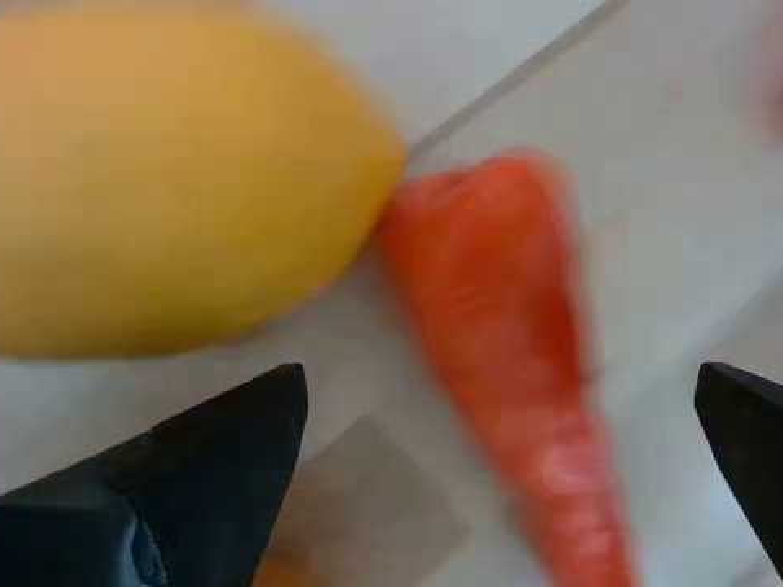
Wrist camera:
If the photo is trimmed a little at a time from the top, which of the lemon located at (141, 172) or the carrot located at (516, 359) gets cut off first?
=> the lemon
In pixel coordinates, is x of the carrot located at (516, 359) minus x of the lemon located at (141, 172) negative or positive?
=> positive
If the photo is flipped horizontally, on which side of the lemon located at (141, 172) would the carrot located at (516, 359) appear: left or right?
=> left
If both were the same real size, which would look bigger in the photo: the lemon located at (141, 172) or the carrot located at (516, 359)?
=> the lemon
